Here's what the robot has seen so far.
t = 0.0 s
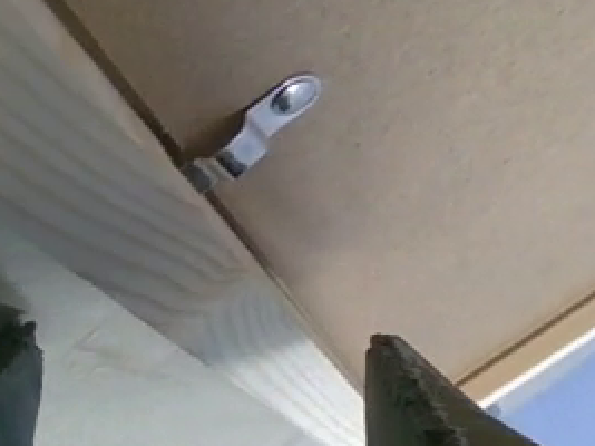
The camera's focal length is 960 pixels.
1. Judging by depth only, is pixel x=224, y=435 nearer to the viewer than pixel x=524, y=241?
no
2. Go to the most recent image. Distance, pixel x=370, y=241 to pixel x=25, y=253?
Roughly 6.0 cm.
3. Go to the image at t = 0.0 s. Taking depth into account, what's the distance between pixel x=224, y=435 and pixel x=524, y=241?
Roughly 9.4 cm.
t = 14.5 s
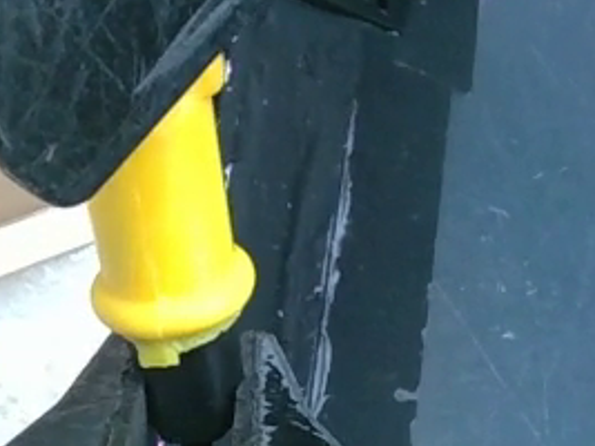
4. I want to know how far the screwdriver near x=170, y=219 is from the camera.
Roughly 10.1 cm from the viewpoint.
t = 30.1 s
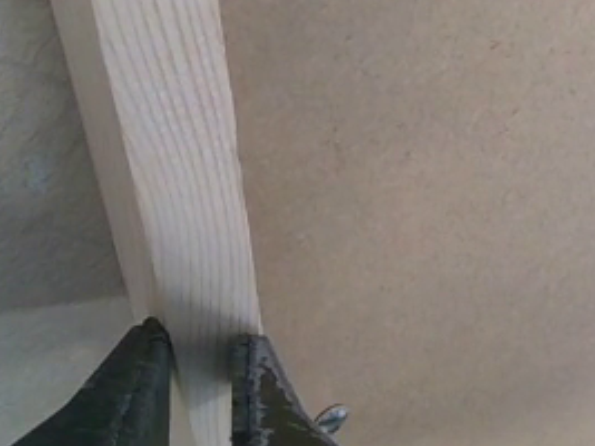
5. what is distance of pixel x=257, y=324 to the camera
Estimated at 15.2 cm.
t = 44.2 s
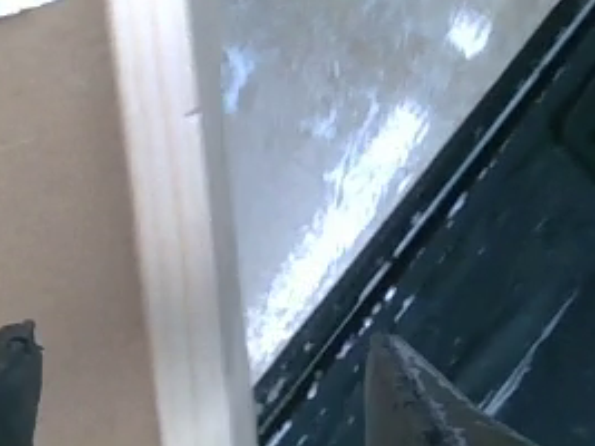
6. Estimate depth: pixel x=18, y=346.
Around 13.1 cm.
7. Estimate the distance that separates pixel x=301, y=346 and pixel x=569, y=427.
approx 11.6 cm
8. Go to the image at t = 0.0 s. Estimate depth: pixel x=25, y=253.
About 13.0 cm.
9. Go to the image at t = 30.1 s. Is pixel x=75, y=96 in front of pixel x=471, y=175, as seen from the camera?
yes
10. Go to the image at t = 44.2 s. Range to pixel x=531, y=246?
I'd say 38.0 cm.
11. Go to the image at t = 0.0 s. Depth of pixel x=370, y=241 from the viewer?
16.4 cm.
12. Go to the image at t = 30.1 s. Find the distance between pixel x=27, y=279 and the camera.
Somewhere near 14.3 cm.
